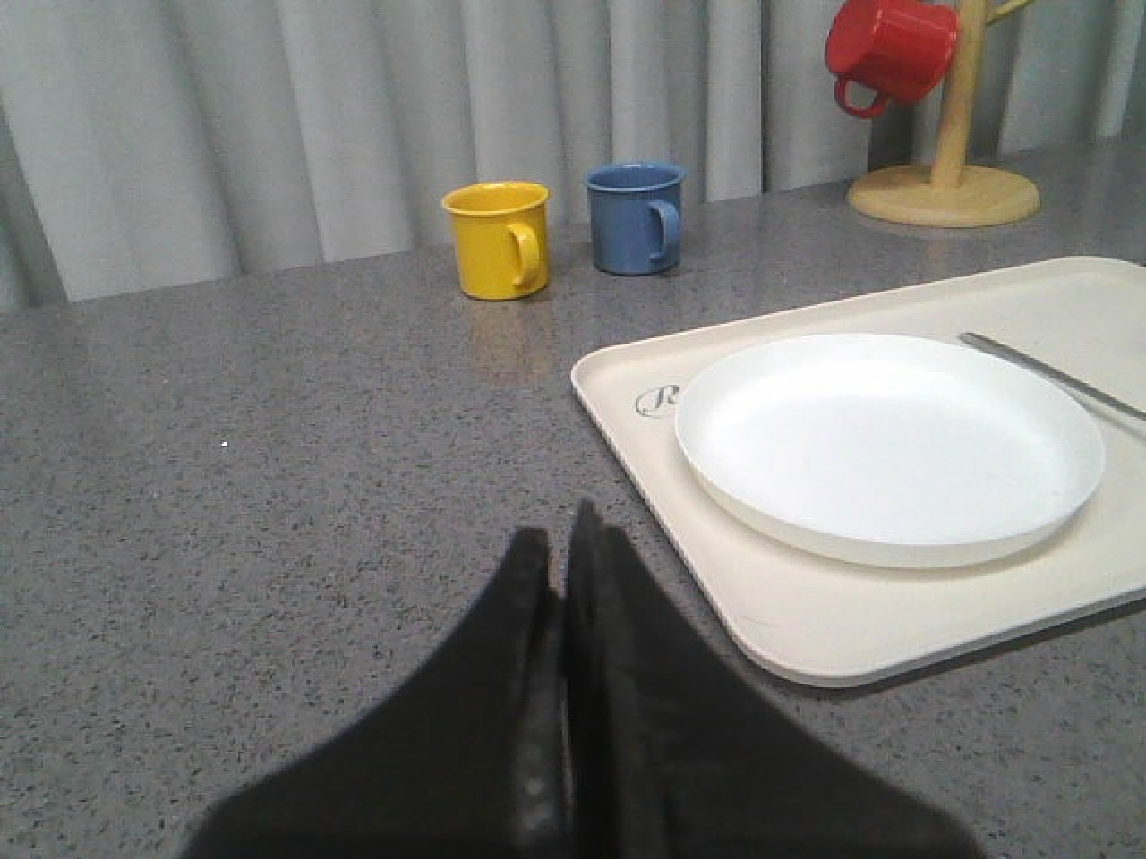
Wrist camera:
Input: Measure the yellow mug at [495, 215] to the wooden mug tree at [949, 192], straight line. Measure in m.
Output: 0.397
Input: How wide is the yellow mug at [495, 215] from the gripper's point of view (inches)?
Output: 2.6
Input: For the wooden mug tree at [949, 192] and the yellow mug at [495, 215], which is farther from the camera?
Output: wooden mug tree
